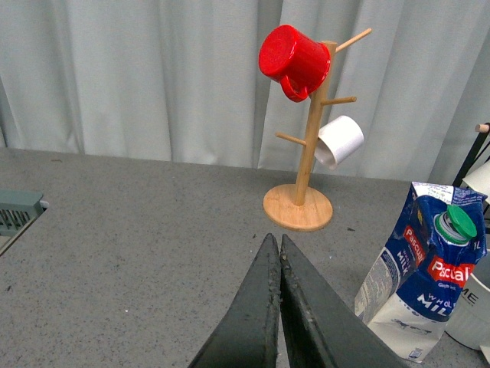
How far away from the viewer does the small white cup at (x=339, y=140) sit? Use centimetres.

It's 49.0 cm away.

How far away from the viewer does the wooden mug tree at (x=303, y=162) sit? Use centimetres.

It's 51.6 cm away.

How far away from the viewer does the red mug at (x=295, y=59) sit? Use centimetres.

It's 37.0 cm away.

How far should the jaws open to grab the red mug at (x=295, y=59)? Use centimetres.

That'd be about 6.6 cm.

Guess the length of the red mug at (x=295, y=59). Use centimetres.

I make the red mug at (x=295, y=59) about 9.4 cm.

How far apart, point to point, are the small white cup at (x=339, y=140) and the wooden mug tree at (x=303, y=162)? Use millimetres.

Somewhere around 67 mm.

